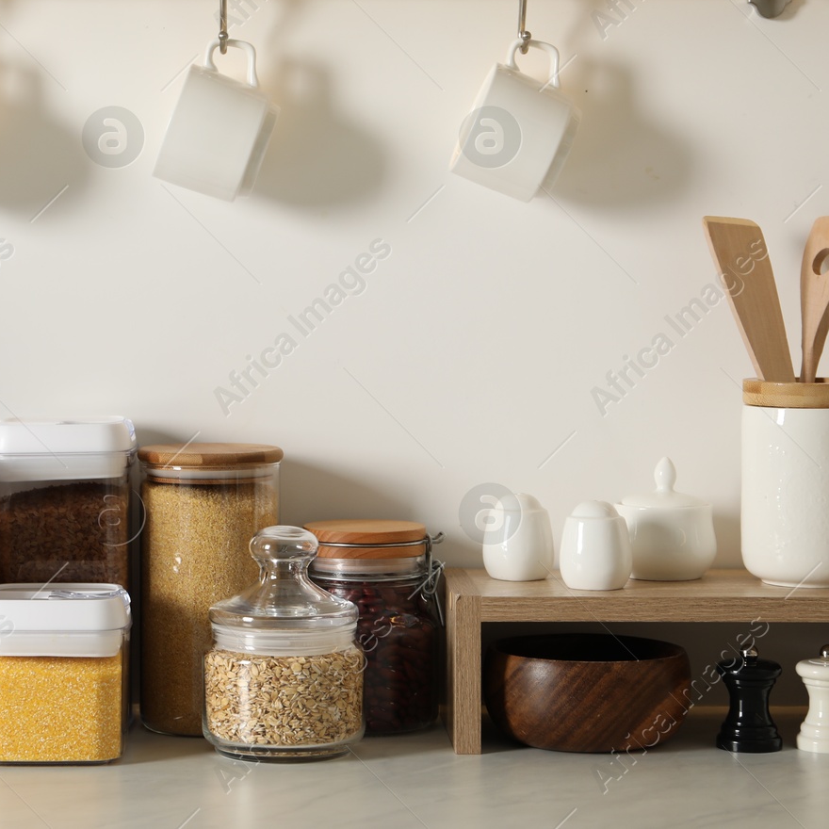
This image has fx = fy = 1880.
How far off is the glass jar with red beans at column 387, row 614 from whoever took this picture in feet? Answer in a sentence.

The camera sees the glass jar with red beans at column 387, row 614 at a depth of 5 ft.

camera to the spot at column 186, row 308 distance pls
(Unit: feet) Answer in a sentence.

The z-distance from the camera to the spot at column 186, row 308 is 5 ft.

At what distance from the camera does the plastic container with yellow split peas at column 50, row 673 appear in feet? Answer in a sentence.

Relative to the camera, the plastic container with yellow split peas at column 50, row 673 sits at a depth of 5 ft.

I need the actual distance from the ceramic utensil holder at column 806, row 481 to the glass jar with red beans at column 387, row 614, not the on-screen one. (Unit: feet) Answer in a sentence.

The distance from the ceramic utensil holder at column 806, row 481 to the glass jar with red beans at column 387, row 614 is 1 ft.

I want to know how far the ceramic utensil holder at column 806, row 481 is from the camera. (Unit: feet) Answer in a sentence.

The camera's distance to the ceramic utensil holder at column 806, row 481 comes out to 5 ft.

